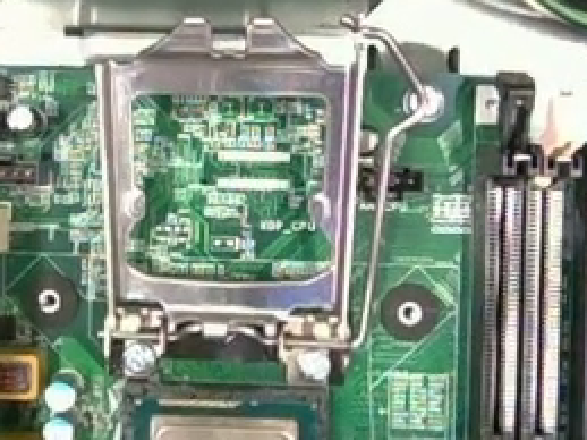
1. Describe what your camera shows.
A computer motherboard is seen from above, with a raised metal socket frame and lever, memory slots at the right, and a processor partly visible at the bottom edge.
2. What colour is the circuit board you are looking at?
The circuit board is green.
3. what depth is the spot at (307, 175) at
18.8 cm
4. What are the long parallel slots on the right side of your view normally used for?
They are normally used to hold memory modules.
